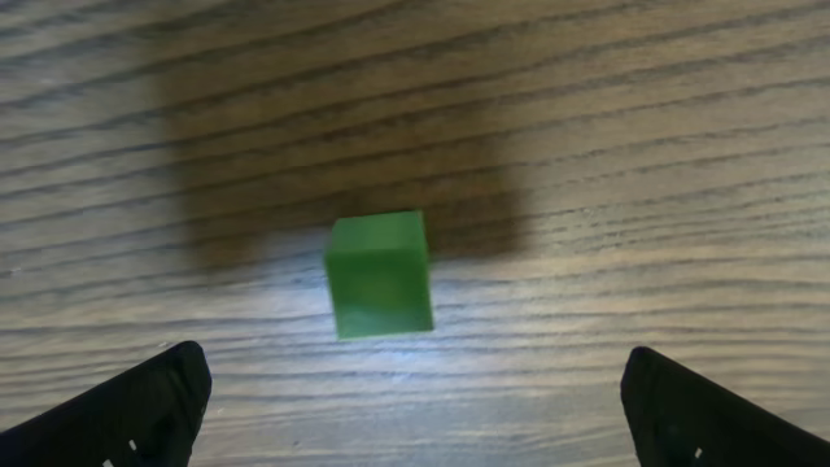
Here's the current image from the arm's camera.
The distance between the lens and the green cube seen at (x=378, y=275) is 0.109 m.
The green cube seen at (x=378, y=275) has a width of 0.026 m.
